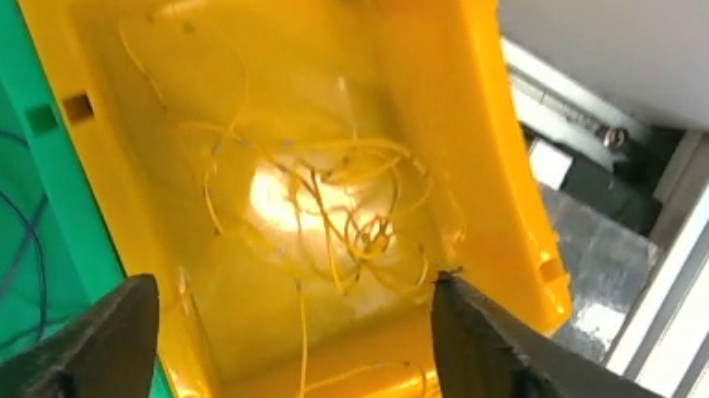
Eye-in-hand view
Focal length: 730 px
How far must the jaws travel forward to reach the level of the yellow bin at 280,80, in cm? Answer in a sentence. Looking down the gripper's axis, the fingertips are behind the yellow bin at 280,80 by 12.5cm.
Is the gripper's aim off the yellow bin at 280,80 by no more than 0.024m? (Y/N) N.
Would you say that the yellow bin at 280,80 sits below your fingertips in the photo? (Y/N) N.
